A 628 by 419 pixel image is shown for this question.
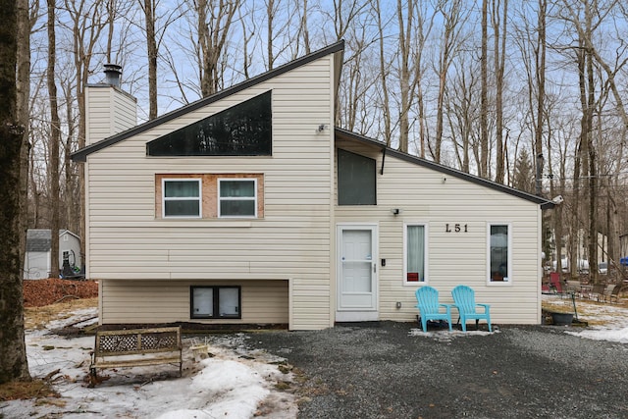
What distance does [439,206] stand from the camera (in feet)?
31.6

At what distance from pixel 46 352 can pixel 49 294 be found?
726cm

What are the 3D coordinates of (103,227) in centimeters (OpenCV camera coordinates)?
(-420, 35, 866)

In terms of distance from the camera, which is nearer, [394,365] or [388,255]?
[394,365]

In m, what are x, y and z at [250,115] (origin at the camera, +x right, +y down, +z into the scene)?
(-1.27, -1.89, 8.71)

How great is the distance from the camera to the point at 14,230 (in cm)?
547

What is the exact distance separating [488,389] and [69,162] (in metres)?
25.9

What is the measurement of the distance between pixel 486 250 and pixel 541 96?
43.4ft

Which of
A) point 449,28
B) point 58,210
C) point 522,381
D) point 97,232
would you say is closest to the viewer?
point 522,381

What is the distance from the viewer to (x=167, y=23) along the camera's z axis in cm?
1686

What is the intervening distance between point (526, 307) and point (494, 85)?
46.6 ft

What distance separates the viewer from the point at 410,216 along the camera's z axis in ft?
31.6

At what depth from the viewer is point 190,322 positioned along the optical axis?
9.27 m

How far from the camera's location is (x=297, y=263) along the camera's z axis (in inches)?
341

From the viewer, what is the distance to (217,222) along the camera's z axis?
8.66m

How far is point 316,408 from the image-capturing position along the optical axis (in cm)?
485

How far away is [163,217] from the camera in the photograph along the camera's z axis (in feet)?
28.6

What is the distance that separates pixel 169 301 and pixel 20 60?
18.9 feet

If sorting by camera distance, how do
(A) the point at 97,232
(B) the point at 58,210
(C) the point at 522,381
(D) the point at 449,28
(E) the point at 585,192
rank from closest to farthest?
(C) the point at 522,381
(A) the point at 97,232
(B) the point at 58,210
(D) the point at 449,28
(E) the point at 585,192

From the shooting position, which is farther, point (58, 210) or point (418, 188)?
point (58, 210)

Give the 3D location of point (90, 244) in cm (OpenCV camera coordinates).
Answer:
(-443, 70, 862)

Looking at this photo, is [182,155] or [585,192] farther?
[585,192]

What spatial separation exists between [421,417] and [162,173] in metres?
6.53
